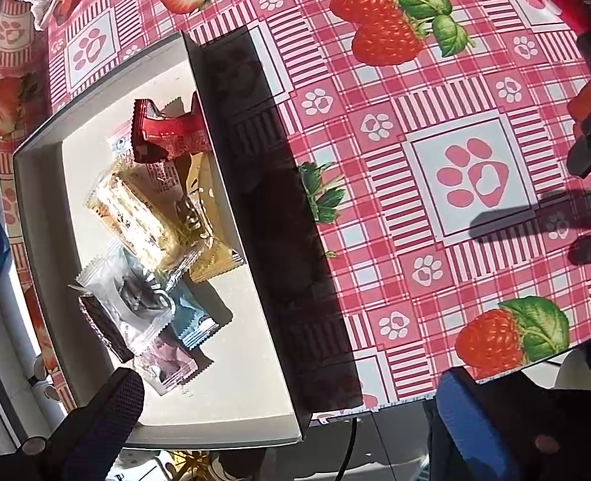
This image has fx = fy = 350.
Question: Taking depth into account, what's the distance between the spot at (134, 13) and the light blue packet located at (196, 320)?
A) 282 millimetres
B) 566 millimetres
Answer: A)

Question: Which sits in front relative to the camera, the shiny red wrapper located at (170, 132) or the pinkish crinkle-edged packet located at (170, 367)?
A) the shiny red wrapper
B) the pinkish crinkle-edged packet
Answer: A)

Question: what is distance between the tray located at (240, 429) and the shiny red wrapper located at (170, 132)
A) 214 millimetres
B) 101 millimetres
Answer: A)

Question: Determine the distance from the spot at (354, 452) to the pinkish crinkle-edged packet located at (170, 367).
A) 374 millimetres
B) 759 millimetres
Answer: B)

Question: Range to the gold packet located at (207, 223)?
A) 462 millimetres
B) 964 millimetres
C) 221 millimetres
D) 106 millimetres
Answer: C)

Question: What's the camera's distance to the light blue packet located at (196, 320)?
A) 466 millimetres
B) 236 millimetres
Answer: B)

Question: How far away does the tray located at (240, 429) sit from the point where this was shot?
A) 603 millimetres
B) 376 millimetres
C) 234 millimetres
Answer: C)

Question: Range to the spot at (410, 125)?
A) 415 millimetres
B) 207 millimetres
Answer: B)

